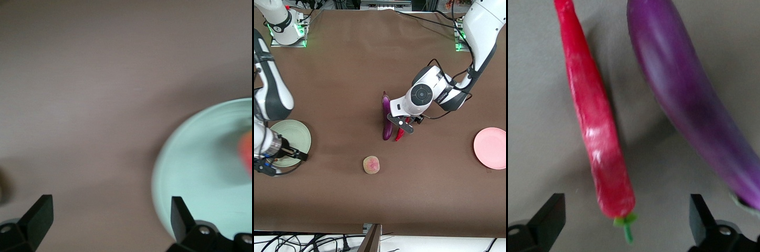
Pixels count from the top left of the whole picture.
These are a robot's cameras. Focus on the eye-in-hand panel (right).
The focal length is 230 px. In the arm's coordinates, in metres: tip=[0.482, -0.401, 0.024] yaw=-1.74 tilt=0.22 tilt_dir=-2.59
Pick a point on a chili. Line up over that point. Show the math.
Chili: at (593, 112)
Going straight down, the gripper lands at: (627, 194)
Gap right in the image ≈ -0.020 m
Gap up in the image ≈ 0.065 m
Image right, in the arm's axes = (cos(yaw), sin(yaw)) = (cos(-1.74), sin(-1.74)) = (-0.168, -0.986)
Image up, in the arm's axes = (-sin(yaw), cos(yaw)) = (0.986, -0.168)
Move = gap right * image right + gap up * image up = -0.020 * (-0.168, -0.986) + 0.065 * (0.986, -0.168) = (0.067, 0.009) m
New position = tip + move = (0.482, -0.401) + (0.067, 0.009) = (0.549, -0.392) m
Length of the move = sqrt(0.067^2 + 0.009^2) = 0.068 m
Already lined up (within 0.02 m)? 0.068 >= 0.02, so no
